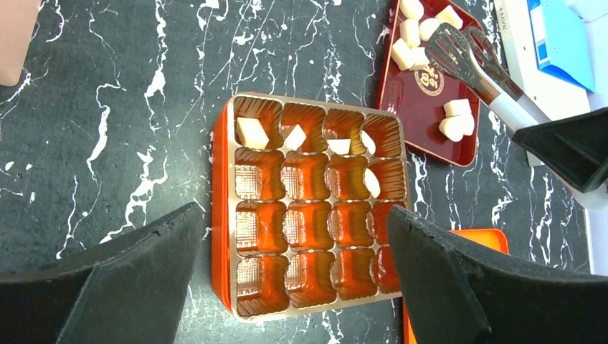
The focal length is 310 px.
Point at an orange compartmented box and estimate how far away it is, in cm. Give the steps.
Location: (284, 283)
Opposite edges: (310, 101), (310, 312)
Size in the image = 312 - 101 = 211 px
Actual size ~ 17.7 cm
Depth = focal length * actual size / size in the image = 310 * 17.7 / 211 = 26.0 cm
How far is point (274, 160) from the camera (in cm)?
27.5
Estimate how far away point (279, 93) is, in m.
0.33
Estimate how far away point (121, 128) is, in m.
0.27
